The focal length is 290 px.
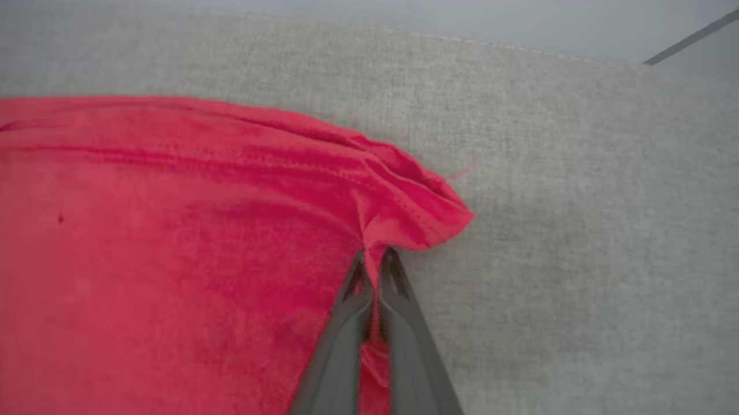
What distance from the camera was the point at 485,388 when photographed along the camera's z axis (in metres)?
0.108

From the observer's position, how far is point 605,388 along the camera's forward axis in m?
0.112

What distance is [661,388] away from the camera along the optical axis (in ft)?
0.364

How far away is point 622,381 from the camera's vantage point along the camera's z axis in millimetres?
113

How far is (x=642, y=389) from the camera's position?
0.370ft

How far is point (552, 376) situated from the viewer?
111 millimetres

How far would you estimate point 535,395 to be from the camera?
0.111 metres

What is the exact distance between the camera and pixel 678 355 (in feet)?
0.375
